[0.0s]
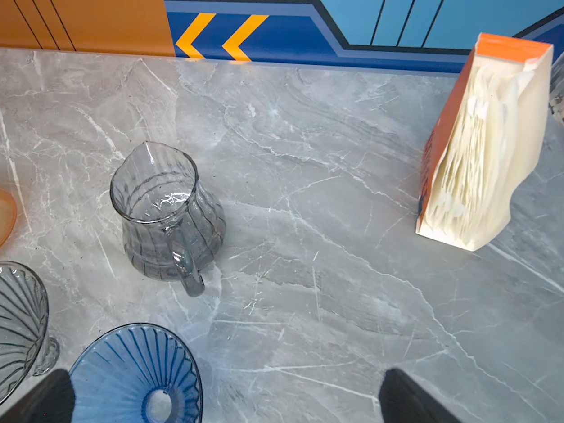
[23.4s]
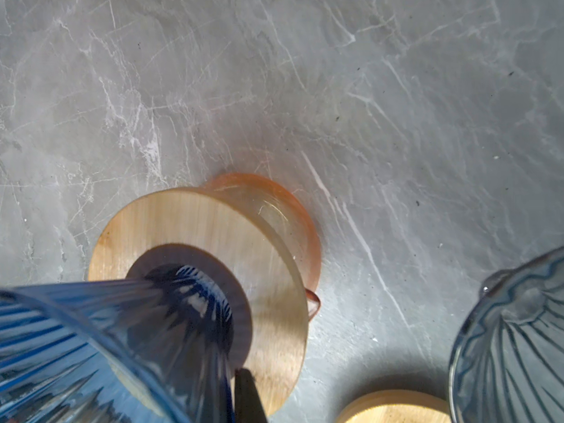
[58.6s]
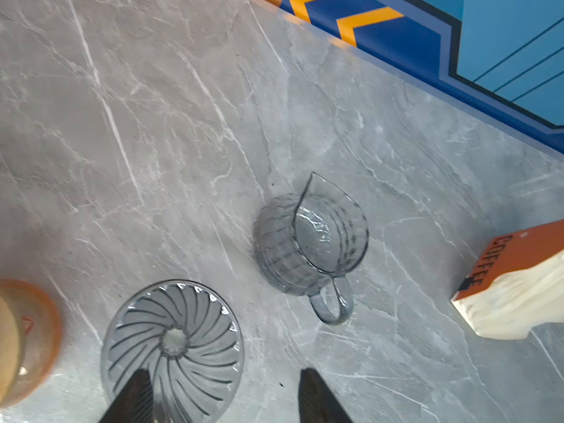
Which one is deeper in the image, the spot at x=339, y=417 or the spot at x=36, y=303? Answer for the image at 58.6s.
the spot at x=36, y=303
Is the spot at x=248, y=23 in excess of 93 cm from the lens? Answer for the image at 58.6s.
no
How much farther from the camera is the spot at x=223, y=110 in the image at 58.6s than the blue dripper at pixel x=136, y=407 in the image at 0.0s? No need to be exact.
15 cm
